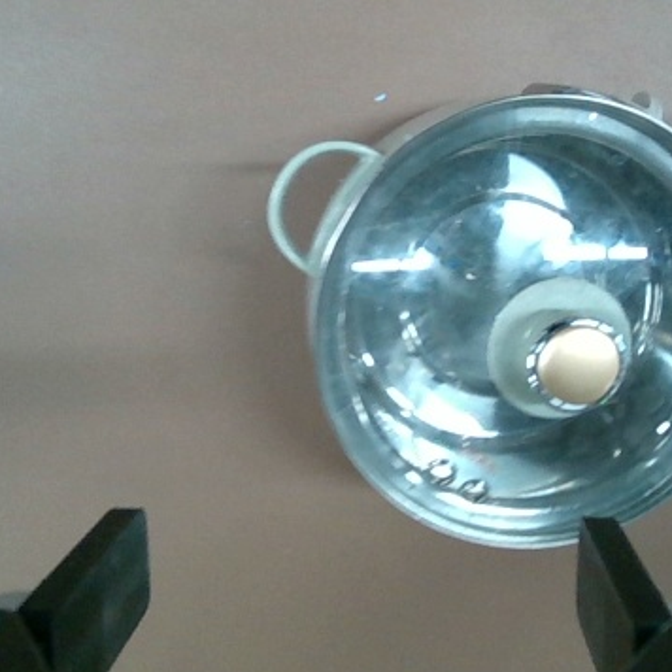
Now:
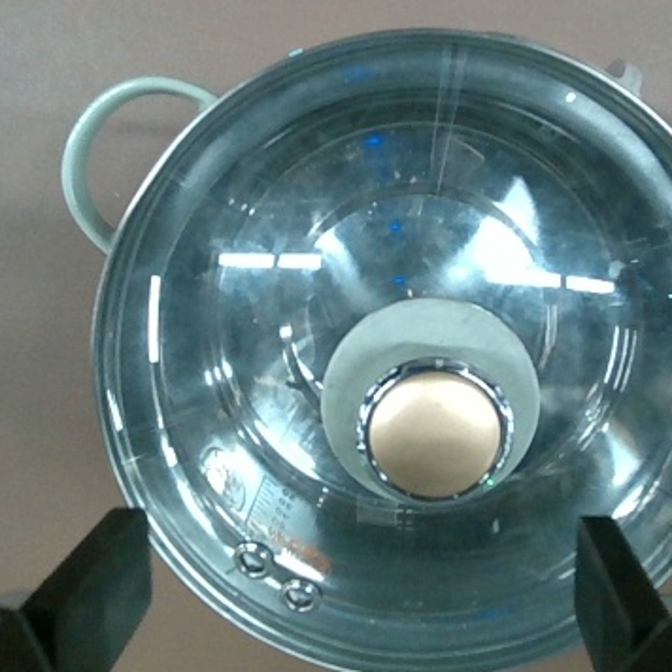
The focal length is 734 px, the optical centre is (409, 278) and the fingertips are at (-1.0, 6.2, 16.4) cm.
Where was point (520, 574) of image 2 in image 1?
[626, 450]
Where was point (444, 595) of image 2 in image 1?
[578, 473]
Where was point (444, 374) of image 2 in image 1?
[579, 327]
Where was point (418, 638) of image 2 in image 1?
[557, 512]
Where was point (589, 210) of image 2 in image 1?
[630, 202]
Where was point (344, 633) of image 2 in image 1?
[508, 513]
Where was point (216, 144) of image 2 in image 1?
[381, 187]
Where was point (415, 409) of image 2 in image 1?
[566, 352]
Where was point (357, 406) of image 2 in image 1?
[522, 355]
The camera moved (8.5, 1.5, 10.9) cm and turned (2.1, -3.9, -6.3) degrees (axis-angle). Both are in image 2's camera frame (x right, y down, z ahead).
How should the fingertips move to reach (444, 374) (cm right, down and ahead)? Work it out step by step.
Match in image 1: (579, 327)
Lens distortion: small
Corrected for the turn = (579, 327) rotated by (-2.1, 3.9, 6.3) degrees = (625, 377)
Disparity in x = 625 − 444 = 181 px
Pixels from centre = 625 − 409 = 216 px
Depth = (focal length × move right − pixels from centre × move ahead) ÷ disparity = (734 × 8.5 − 216 × 10.9) ÷ 181 = (6239 − 2354.4) ÷ 181 = 3884.6 ÷ 181 = 21.5 cm
Right of the camera = (x − centre x) × depth ÷ focal length = (444 − 409) × 21.5 ÷ 734 = 1.0 cm
Down from the camera = (y − centre y) × depth ÷ focal length = (374 − 278) × 21.5 ÷ 734 = 2.8 cm
From the fingertips = (right, down, depth) − fingertips = (1.0, 2.8, 21.5) − (-1.0, 6.2, 16.4) = (2.0, -3.4, 5.1) cm
Would the fingertips close on that exact spot? no
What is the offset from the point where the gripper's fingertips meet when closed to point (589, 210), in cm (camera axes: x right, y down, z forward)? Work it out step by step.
Match in image 1: (630, 202)
Lens distortion: small
Corrected for the turn = (630, 202) rotated by (-2.1, 3.9, 6.3) degrees = (691, 256)
Disparity in x = 691 − 589 = 102 px
Pixels from centre = 691 − 409 = 282 px
Depth = (focal length × move right − pixels from centre × move ahead) ÷ disparity = (734 × 8.5 − 282 × 10.9) ÷ 102 = (6239 − 3073.8) ÷ 102 = 3165.2 ÷ 102 = 31.0 cm
Right of the camera = (x − centre x) × depth ÷ focal length = (589 − 409) × 31.0 ÷ 734 = 7.6 cm
Down from the camera = (y − centre y) × depth ÷ focal length = (210 − 278) × 31.0 ÷ 734 = -2.9 cm
From the fingertips = (right, down, depth) − fingertips = (7.6, -2.9, 31.0) − (-1.0, 6.2, 16.4) = (8.6, -9.1, 14.6) cm
Would the fingertips close on that exact spot? no
